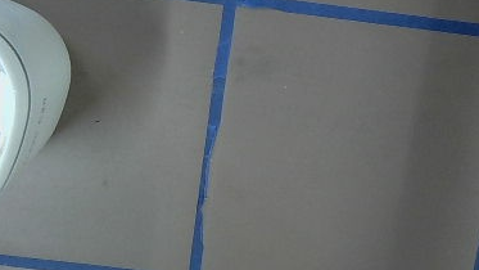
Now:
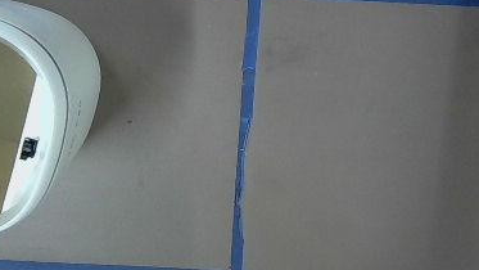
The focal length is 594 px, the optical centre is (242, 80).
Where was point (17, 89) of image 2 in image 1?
out of view
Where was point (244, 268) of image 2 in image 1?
out of view
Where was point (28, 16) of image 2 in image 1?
[0, 10]
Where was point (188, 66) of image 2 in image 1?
[159, 70]
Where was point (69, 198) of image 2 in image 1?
[32, 193]
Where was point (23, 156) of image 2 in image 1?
out of view
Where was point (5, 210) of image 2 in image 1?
out of view
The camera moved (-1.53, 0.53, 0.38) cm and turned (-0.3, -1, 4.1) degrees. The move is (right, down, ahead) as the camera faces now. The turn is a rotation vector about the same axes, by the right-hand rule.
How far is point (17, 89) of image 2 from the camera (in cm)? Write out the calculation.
Match in image 1: out of view, so can't triangulate
Depth ≈ 45.9 cm
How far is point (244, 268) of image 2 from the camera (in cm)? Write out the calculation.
Match in image 1: out of view, so can't triangulate
Depth ≈ 49.3 cm
